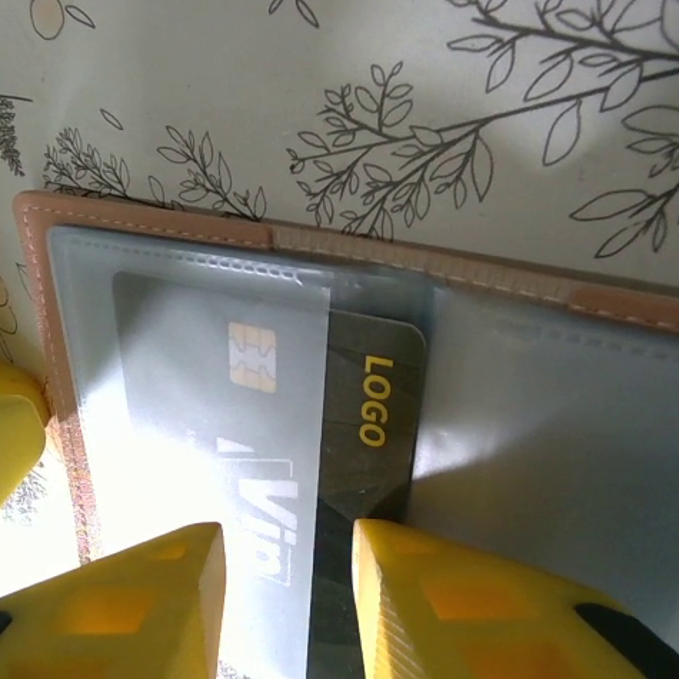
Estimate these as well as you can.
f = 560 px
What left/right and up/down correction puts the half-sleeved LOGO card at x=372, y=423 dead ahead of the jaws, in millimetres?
The offset is 13 millimetres right and 22 millimetres up.

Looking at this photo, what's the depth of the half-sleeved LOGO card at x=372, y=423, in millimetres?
Close to 87 millimetres.

